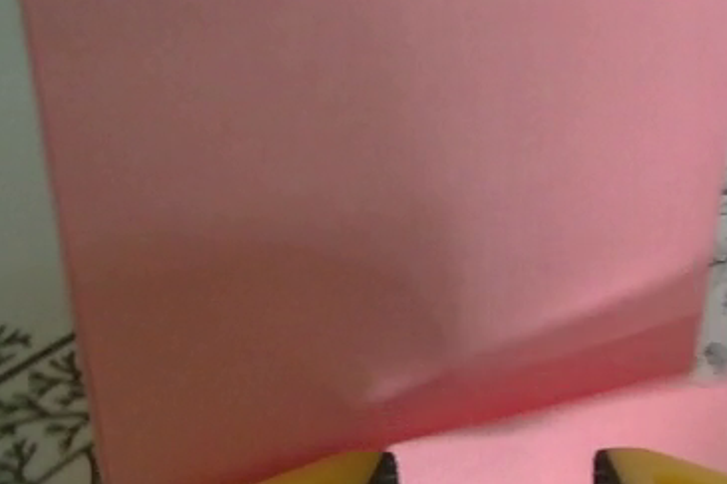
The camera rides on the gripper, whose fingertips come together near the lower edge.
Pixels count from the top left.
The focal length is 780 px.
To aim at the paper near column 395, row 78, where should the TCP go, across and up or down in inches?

Left 0.4 in, up 1.8 in.

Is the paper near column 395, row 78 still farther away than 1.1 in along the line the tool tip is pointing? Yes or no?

No.

